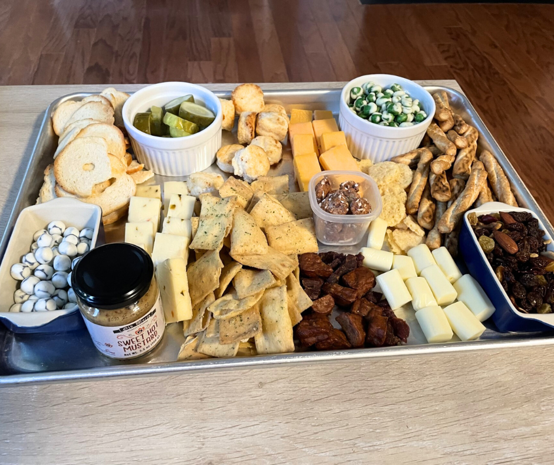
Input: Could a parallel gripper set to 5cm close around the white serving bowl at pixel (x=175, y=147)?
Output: No
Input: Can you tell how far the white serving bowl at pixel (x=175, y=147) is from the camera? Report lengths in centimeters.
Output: From where the picture was taken, the white serving bowl at pixel (x=175, y=147) is about 63.9cm away.
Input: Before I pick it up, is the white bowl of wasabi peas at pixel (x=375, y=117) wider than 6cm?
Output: Yes
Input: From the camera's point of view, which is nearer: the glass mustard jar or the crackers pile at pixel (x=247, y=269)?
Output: Between the glass mustard jar and the crackers pile at pixel (x=247, y=269), the one closer to the camera is the glass mustard jar.
